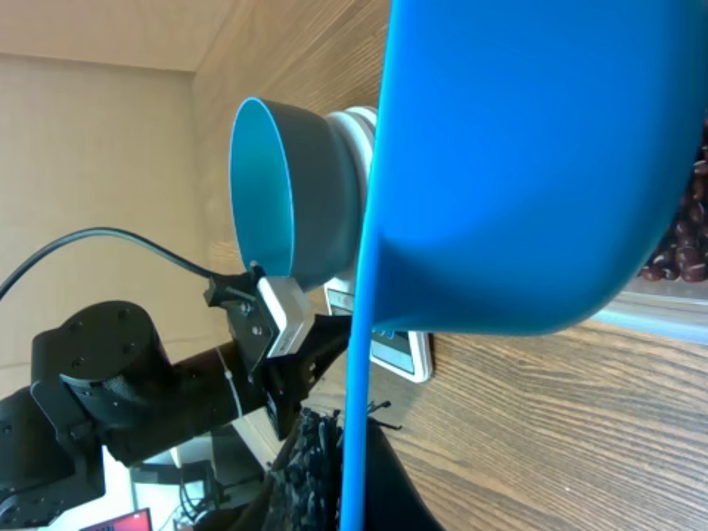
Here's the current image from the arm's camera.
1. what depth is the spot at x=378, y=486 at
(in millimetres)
The spot at x=378, y=486 sits about 64 millimetres away.
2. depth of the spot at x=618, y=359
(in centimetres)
The camera is 24 centimetres from the spot at x=618, y=359.
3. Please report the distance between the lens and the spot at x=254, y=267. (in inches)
That's 13 inches.
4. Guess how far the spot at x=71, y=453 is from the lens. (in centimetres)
Roughly 30 centimetres from the viewpoint.
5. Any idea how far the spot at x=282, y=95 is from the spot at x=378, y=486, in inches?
Best guess: 24 inches.
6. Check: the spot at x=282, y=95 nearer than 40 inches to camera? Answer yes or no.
Yes
